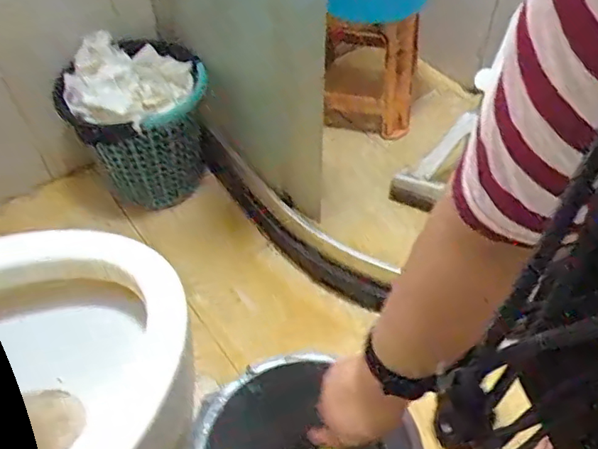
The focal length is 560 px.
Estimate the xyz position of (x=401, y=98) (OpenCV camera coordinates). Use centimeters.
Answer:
(25.1, -30.9, 136.7)

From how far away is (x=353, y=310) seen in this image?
1.10 metres

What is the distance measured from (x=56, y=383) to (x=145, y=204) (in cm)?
54.8

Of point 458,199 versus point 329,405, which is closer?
point 458,199

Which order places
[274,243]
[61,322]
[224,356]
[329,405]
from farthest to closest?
[274,243], [224,356], [61,322], [329,405]

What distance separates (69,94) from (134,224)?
29.9 centimetres

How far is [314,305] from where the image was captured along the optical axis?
1111 mm

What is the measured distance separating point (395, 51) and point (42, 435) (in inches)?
41.10

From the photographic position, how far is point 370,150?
144.5cm

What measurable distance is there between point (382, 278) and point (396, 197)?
1.048 ft

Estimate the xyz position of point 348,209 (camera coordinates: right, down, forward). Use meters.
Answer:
(0.134, -0.040, 1.516)

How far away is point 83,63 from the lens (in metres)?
1.13

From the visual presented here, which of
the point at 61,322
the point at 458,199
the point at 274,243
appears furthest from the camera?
the point at 274,243

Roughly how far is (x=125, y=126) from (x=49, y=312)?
1.532 feet

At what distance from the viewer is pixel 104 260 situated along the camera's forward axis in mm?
678

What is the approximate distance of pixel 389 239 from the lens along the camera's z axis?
5.212 feet

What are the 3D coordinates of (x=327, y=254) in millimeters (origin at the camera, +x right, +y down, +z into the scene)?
(58, 61, 1130)

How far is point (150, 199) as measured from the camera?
4.006 ft

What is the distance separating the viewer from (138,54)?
3.911 ft

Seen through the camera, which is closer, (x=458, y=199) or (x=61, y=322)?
(x=458, y=199)

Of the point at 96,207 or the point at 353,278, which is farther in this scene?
the point at 96,207

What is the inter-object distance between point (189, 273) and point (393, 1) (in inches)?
27.73

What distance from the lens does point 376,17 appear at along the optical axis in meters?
1.17
